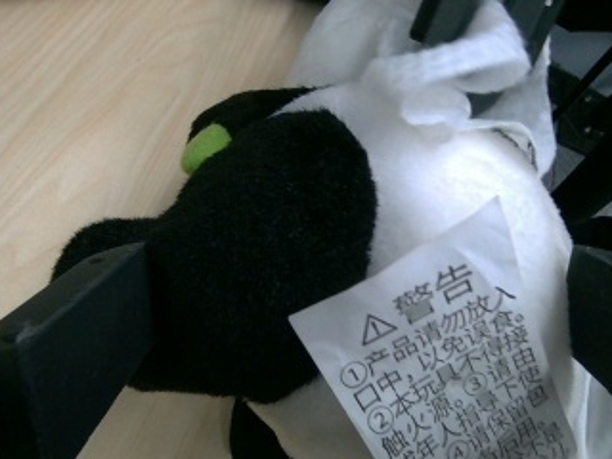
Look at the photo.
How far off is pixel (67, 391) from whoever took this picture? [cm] 6.1cm from the camera.
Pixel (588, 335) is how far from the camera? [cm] Its depth is about 8.4cm.
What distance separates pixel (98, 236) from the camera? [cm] Maybe 9.6cm.
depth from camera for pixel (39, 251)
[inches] I'd say 8.1in.
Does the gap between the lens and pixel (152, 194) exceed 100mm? Yes
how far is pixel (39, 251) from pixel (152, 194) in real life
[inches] Close to 2.4in.
